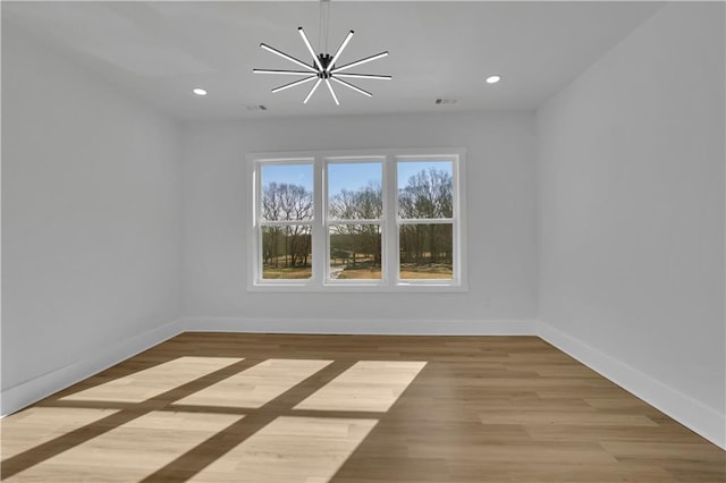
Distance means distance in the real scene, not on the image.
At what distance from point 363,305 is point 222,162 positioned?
2585 millimetres

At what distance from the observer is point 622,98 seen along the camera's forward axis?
254cm

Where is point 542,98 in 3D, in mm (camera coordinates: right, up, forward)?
(1994, 1591, 3555)

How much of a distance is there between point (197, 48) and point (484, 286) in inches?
148

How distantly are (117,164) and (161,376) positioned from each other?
2.09 metres

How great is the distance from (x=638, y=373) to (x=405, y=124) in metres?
3.30

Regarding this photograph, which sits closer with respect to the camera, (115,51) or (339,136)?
(115,51)

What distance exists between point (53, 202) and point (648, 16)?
4590 millimetres

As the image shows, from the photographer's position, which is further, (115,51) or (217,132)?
(217,132)

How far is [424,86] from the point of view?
10.6 ft

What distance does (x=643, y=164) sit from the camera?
2336 millimetres

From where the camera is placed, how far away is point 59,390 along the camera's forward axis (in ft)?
8.26

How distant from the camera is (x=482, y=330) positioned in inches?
154

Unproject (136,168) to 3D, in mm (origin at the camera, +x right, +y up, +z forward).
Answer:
(-2419, 782, 3426)

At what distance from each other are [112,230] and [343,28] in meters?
2.81

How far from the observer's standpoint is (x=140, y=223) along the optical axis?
11.4 feet

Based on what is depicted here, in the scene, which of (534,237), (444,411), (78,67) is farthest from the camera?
(534,237)

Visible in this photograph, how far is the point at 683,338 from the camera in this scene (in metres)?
2.03

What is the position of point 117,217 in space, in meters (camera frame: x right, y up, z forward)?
(-2.42, 0.24, 3.16)

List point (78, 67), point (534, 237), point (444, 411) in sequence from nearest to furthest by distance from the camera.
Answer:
point (444, 411)
point (78, 67)
point (534, 237)

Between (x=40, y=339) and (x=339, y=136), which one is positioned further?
(x=339, y=136)

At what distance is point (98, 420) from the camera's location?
2.10 metres

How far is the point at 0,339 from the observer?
84.6 inches
